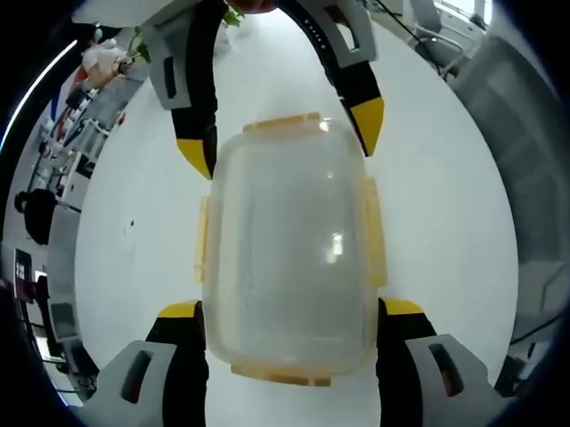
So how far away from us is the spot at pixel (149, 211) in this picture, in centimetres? Roughly 24.3 cm.
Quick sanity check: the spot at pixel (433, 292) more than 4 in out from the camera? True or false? True.
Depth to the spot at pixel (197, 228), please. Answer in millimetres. Roughly 204 mm.
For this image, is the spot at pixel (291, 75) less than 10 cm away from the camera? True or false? False.
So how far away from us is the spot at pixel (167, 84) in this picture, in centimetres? Roughly 7.4 cm.
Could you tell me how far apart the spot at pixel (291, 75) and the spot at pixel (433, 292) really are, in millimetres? Roughly 360 mm.
